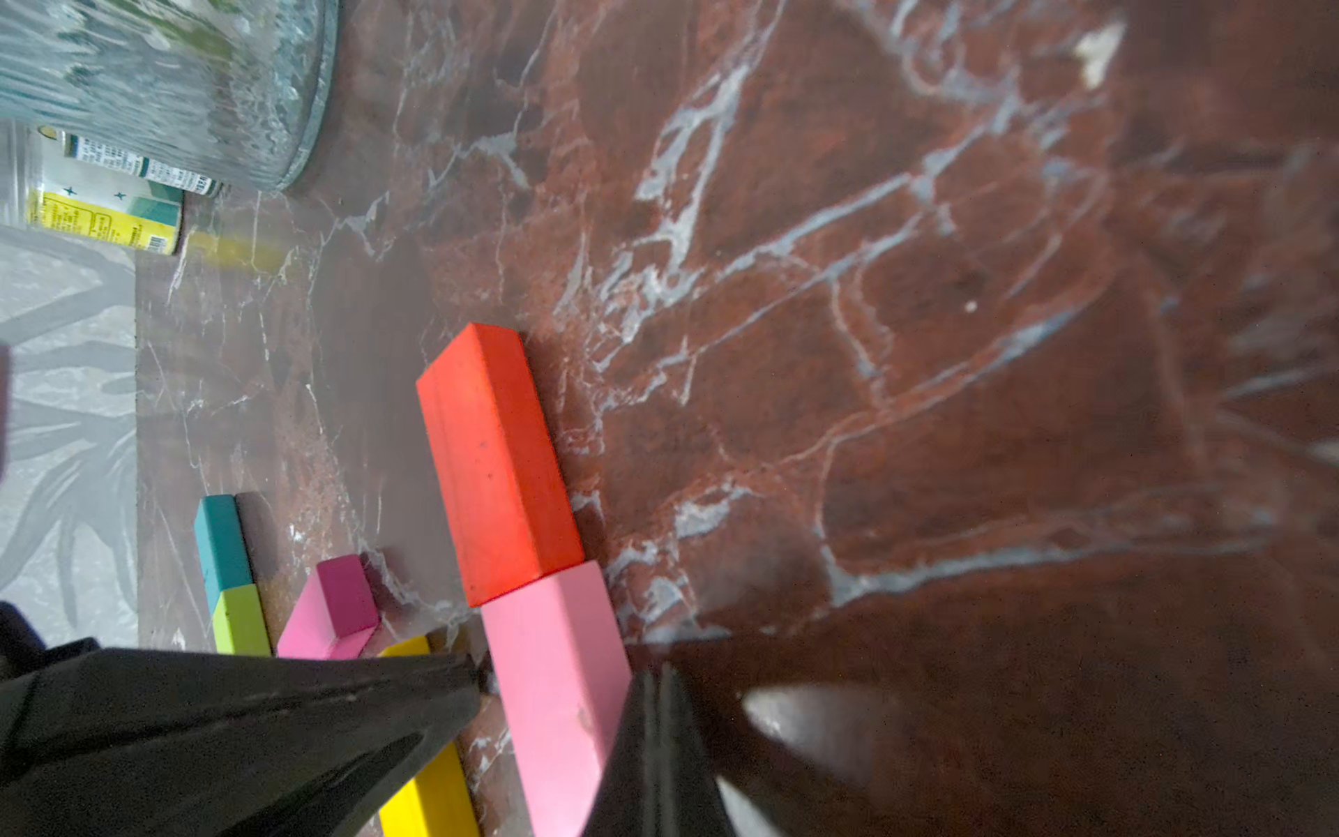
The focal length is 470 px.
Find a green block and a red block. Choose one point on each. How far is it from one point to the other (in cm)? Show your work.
Green block: at (239, 620), depth ≈ 24.7 cm
Red block: at (504, 492), depth ≈ 10.7 cm
Difference across the image ≈ 20.2 cm
Depth difference = 24.7 - 10.7 = 14.0 cm
Total distance = √(difference across the image² + depth difference²) = √(20.2² + 14.0²) = 24.6 cm
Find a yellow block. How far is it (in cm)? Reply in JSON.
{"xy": [429, 809], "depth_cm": 13.3}
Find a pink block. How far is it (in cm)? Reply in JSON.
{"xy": [560, 660], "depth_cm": 9.6}
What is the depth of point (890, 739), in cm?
7.4
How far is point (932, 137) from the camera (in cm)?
7.0
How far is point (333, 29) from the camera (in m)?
0.19
